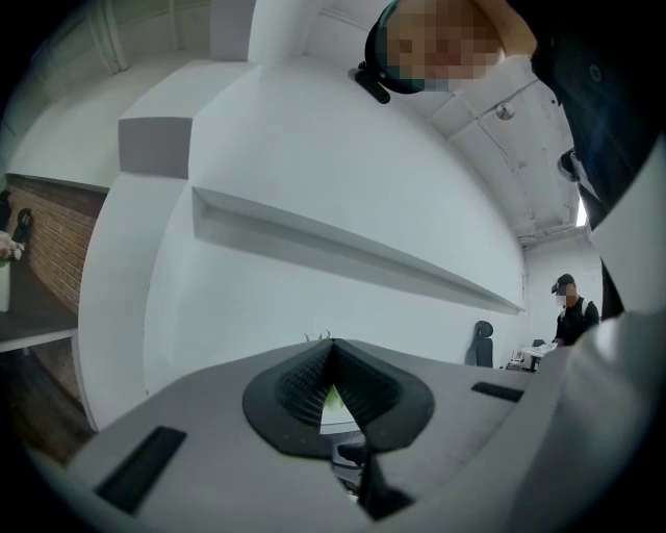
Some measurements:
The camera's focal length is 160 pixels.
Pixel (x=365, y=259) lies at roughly 30.3 inches from the camera.
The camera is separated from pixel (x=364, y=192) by 24.9 inches.
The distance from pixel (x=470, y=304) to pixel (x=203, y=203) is 76.2 inches.
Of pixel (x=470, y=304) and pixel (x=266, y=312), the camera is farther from pixel (x=470, y=304).
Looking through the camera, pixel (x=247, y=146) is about 18.6 inches away.
